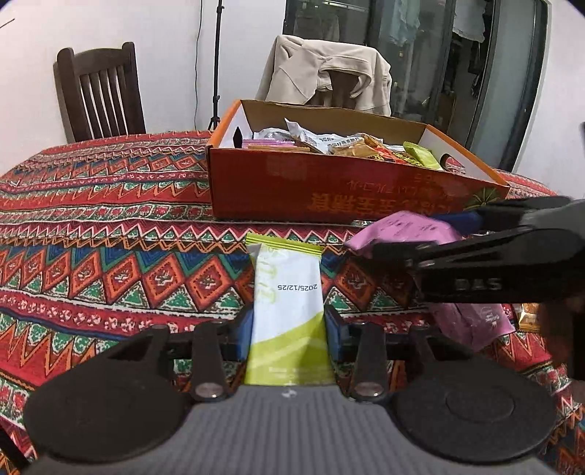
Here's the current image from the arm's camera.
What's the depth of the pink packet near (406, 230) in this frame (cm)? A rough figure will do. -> 19 cm.
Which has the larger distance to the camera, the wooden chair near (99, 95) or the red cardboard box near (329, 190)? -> The wooden chair.
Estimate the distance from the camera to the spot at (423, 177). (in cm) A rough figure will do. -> 22 cm.
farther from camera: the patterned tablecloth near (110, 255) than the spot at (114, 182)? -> No.
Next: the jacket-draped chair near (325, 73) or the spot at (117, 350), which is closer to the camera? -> The spot at (117, 350).
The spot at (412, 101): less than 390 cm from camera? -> Yes.
